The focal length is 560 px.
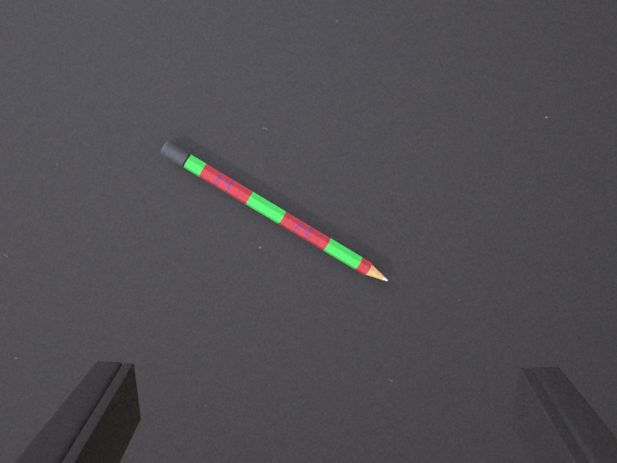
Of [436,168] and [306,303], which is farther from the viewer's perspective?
[306,303]

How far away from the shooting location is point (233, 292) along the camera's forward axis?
13.42 inches

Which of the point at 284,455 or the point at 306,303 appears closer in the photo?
the point at 306,303

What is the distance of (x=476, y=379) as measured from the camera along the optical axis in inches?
13.96

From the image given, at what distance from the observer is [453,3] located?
11.40 inches

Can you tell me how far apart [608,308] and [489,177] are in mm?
112

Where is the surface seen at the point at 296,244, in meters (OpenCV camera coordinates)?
(-0.007, 0.008, 0.331)

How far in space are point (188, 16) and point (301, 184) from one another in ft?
0.353

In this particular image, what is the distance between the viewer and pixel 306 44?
0.297 m

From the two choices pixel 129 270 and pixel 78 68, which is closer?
pixel 78 68

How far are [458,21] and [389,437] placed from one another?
0.848ft

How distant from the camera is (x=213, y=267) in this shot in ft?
1.103

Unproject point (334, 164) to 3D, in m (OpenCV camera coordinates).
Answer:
(0.015, -0.038, 0.316)

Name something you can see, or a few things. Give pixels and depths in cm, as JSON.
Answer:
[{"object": "pencil", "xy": [269, 210], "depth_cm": 31.6}]

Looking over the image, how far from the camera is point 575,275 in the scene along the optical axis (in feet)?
1.090

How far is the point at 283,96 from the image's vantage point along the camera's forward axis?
1.002 ft

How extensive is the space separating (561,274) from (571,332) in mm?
39

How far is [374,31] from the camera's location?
0.966ft
